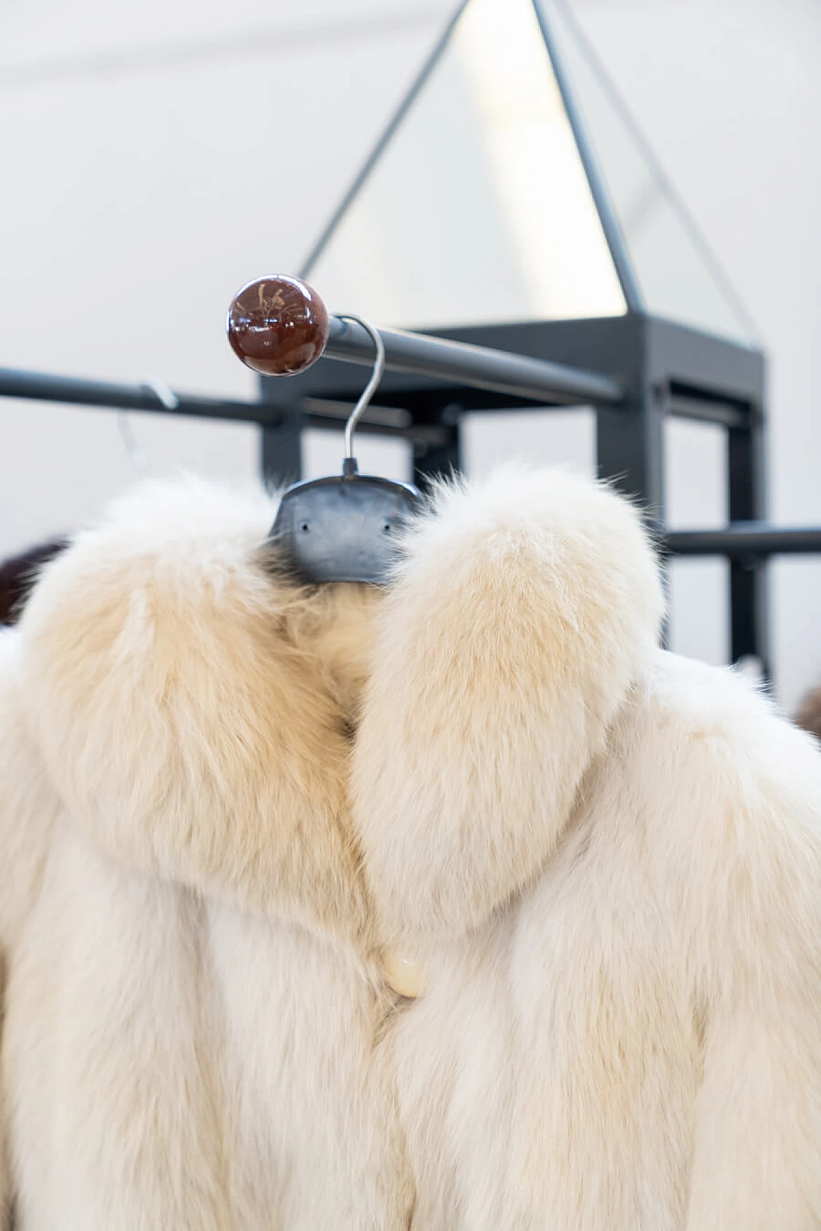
The distance from the camera to the fur collar at [282, 683] is 108.7 cm.
The fur lapel at [203, 703] sits 105.1 cm from the camera.
Between the metal rod at [473, 366] and the glossy brown sphere, the more distant from the lens is the metal rod.
From the viewpoint of this photo, point [557, 140] is 155.5 cm away.
The estimated depth of point [744, 889] from the camera is 96.2 cm.
A string stretched from the fur lapel at [203, 703] to the metal rod at [473, 366] would measure 31.0 cm.
The depth of point [163, 820] is 104.1 cm.
The image puts point [714, 692] at a depth of 102.4 cm.
